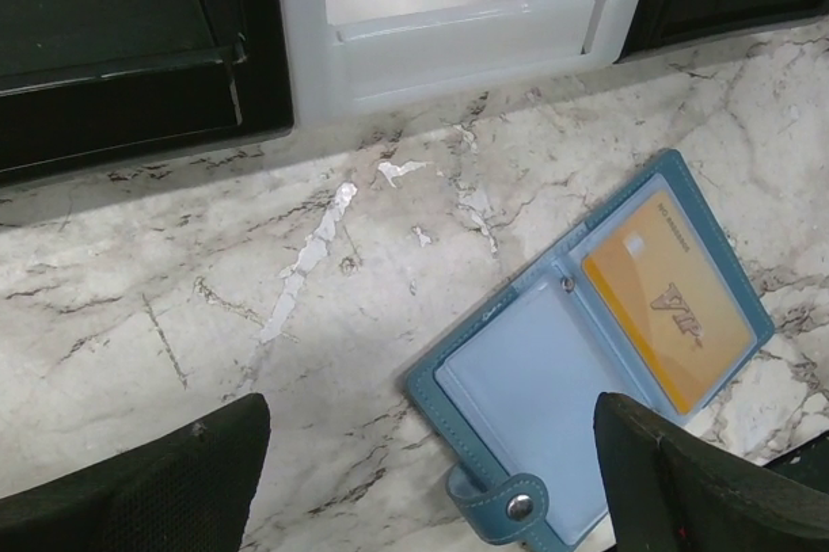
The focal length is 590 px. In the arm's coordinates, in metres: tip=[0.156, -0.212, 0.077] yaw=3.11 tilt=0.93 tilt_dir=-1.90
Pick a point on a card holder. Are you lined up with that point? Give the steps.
Card holder: at (628, 318)
Where the gripper would land if lowered vertically: (368, 384)
Offset right in the picture ≈ 0.107 m
Offset up in the picture ≈ 0.025 m
Picture right, in the arm's axes = (cos(yaw), sin(yaw)) = (cos(3.11), sin(3.11)) = (-1.000, 0.032)
Picture up, in the arm's axes = (-sin(yaw), cos(yaw)) = (-0.032, -1.000)
Move = offset right * picture right + offset up * picture up = 0.107 * (-1.000, 0.032) + 0.025 * (-0.032, -1.000) = (-0.108, -0.022) m
Target = tip + move = (0.156, -0.212) + (-0.108, -0.022) = (0.048, -0.234) m
Length of the move = sqrt((-0.108)^2 + (-0.022)^2) = 0.110 m
Lined up (within 0.02 m)? 0.110 >= 0.02, so no
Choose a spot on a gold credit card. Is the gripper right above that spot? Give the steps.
Gold credit card: at (651, 274)
Where the gripper would land if lowered vertically: (368, 384)
Offset right in the picture ≈ 0.119 m
Offset up in the picture ≈ 0.044 m
Picture right, in the arm's axes = (cos(yaw), sin(yaw)) = (cos(3.11), sin(3.11)) = (-1.000, 0.032)
Picture up, in the arm's axes = (-sin(yaw), cos(yaw)) = (-0.032, -1.000)
Move = offset right * picture right + offset up * picture up = 0.119 * (-1.000, 0.032) + 0.044 * (-0.032, -1.000) = (-0.120, -0.040) m
Target = tip + move = (0.156, -0.212) + (-0.120, -0.040) = (0.036, -0.252) m
Length of the move = sqrt((-0.120)^2 + (-0.040)^2) = 0.126 m
Lined up (within 0.02 m)? 0.126 >= 0.02, so no
